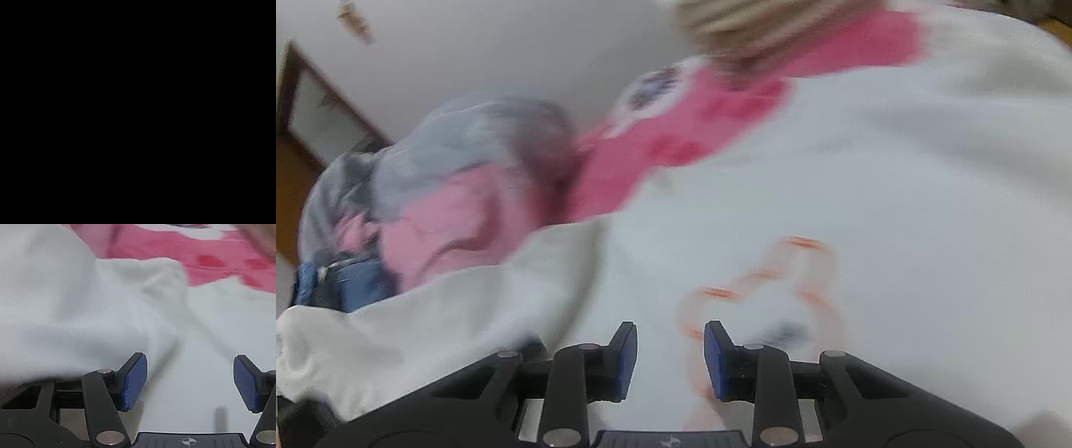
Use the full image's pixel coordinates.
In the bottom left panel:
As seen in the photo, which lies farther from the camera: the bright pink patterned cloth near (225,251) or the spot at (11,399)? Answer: the bright pink patterned cloth near (225,251)
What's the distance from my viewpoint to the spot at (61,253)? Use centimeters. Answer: 18.2 centimeters
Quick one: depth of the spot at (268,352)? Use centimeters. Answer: 23.6 centimeters
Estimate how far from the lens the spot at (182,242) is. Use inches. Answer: 18.0 inches
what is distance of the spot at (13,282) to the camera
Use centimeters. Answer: 15.3 centimeters
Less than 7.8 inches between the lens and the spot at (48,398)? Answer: yes
